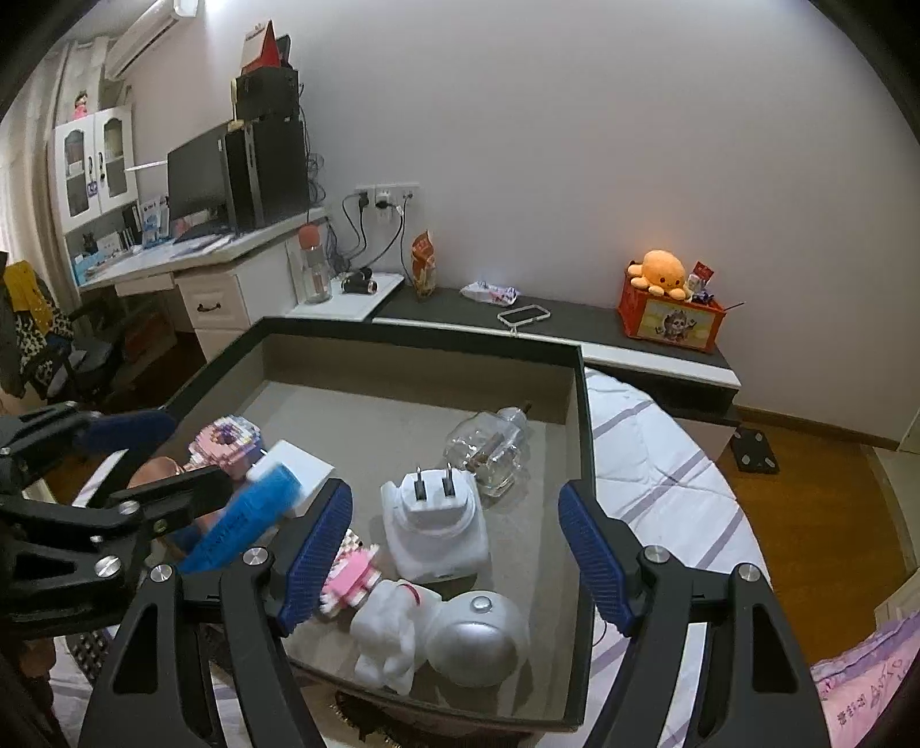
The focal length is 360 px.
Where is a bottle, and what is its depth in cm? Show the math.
Position in the image: (491, 449)
Edges: (447, 441), (521, 452)
Apparent span = √((521 - 447)² + (452 - 441)²) = 75 px
True span ≈ 4.8 cm
Depth = focal length · true span / apparent span = 360 · 4.8 / 75 = 23.0 cm
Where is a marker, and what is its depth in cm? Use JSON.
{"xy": [244, 521], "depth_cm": 15.0}
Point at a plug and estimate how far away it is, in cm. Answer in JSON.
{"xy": [434, 529], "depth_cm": 14.2}
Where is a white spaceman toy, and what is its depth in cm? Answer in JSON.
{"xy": [443, 633], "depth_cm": 10.8}
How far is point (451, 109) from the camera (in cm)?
85.1
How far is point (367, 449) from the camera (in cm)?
23.7
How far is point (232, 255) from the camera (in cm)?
76.3
